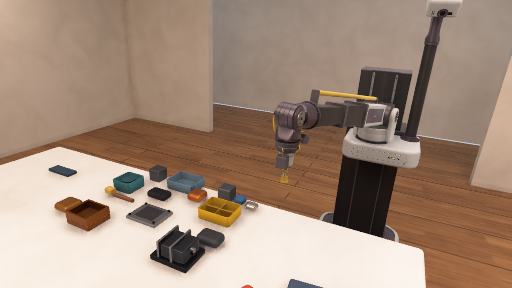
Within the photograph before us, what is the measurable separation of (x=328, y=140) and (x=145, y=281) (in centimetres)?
365.1

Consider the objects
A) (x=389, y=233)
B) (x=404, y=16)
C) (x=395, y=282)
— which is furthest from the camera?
(x=404, y=16)

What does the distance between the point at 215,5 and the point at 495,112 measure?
4372 millimetres

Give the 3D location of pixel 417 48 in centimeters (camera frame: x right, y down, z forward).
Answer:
(222.7, -131.7, 432.6)

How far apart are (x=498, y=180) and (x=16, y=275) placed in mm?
3711

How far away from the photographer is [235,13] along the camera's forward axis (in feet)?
17.355

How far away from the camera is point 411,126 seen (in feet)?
5.023

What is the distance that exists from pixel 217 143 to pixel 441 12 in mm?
2983

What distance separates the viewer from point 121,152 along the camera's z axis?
3.545m

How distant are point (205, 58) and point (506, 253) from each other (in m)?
3.534

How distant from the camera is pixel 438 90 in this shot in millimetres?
4370

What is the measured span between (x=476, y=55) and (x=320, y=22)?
2.122m

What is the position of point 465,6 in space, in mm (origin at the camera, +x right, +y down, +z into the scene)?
(2650, -1739, 3969)

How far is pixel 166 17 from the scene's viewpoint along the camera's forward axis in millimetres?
4076

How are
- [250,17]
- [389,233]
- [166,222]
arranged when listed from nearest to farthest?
[166,222], [389,233], [250,17]

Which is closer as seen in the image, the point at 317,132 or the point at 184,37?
the point at 184,37

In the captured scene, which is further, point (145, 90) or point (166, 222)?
point (145, 90)

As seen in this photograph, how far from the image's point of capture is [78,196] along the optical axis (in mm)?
1234

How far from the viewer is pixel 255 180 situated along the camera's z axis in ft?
9.984

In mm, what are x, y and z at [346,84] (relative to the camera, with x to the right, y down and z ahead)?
(1405, -924, 4871)

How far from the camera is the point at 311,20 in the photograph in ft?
15.768

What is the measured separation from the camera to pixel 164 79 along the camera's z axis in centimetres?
439.5
